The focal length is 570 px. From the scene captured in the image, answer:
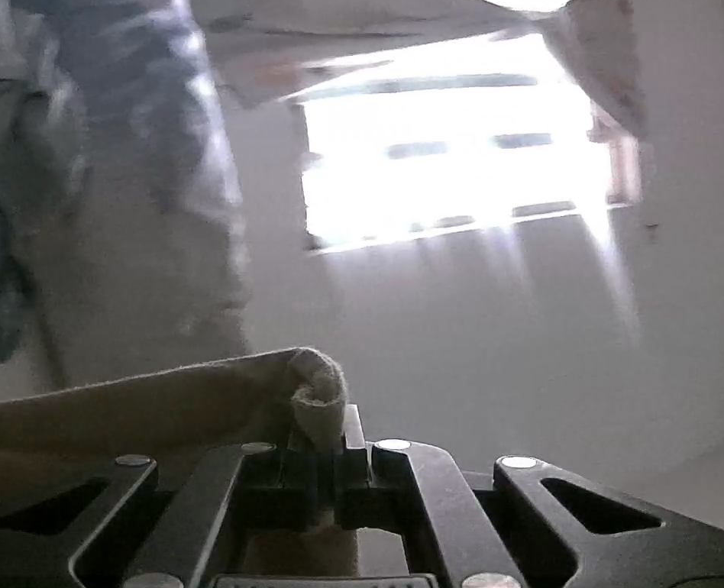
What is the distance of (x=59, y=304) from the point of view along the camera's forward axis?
669 mm

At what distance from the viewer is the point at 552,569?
69mm

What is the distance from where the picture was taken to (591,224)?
1709 millimetres

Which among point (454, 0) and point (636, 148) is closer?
point (454, 0)

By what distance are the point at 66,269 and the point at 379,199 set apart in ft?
3.495

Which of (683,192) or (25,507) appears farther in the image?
(683,192)

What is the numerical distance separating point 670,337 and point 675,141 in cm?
69.5

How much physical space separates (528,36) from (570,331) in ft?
2.996

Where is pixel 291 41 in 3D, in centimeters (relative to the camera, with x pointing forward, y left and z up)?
(128.0, 16.4, 60.8)

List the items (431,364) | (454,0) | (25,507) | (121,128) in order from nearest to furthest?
(25,507), (121,128), (454,0), (431,364)

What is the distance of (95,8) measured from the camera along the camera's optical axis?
61.8 cm

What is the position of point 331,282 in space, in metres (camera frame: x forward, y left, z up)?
(1.526, 0.082, 0.031)

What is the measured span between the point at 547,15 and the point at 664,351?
1.223 m

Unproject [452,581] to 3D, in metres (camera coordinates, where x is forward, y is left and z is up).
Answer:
(0.062, -0.011, -0.034)

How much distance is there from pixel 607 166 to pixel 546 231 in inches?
14.82

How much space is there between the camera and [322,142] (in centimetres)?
153.3

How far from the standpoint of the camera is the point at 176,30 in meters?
0.738

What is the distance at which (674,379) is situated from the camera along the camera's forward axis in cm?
191.5

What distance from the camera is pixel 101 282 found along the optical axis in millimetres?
693

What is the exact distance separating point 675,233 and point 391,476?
6.702 ft

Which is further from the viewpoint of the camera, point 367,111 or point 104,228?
point 367,111

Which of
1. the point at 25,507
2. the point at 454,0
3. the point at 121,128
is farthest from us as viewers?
the point at 454,0

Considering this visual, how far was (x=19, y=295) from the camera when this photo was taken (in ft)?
1.577
